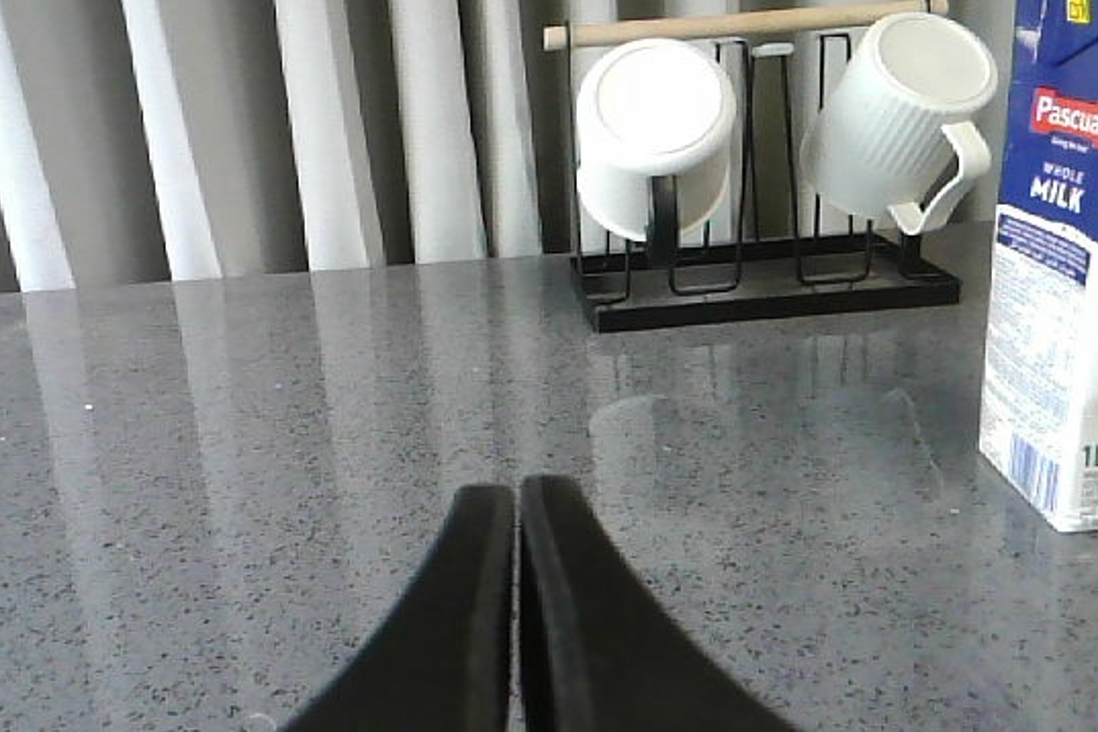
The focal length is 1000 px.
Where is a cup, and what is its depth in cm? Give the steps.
Position in the image: (880, 144)
Edges: (841, 82), (986, 169)
Apparent span = √((986 - 841)² + (169 - 82)²) = 169 px
True span ≈ 9.2 cm
Distance from the camera = focal length × true span / apparent span = 1000 × 9.2 / 169 = 54.4 cm
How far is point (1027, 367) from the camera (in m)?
0.384
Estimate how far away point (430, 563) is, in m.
0.093
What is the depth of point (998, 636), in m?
0.312
